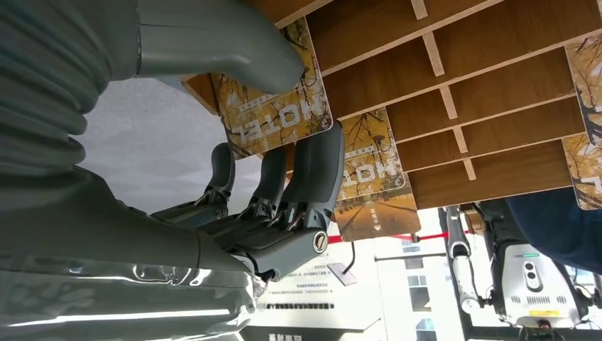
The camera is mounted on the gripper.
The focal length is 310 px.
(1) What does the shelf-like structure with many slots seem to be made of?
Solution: Brown wood
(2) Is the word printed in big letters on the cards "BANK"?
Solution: No, it's "HOTEL".
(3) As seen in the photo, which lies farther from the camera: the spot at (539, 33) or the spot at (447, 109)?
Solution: Looks like the spot at (447, 109).
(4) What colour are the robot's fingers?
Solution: The robot's fingers are dark grey.
